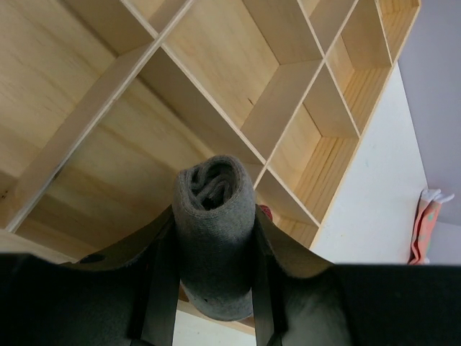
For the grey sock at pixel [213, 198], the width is 3 centimetres.
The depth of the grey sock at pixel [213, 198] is 12 centimetres.
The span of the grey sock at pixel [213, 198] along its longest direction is 7 centimetres.
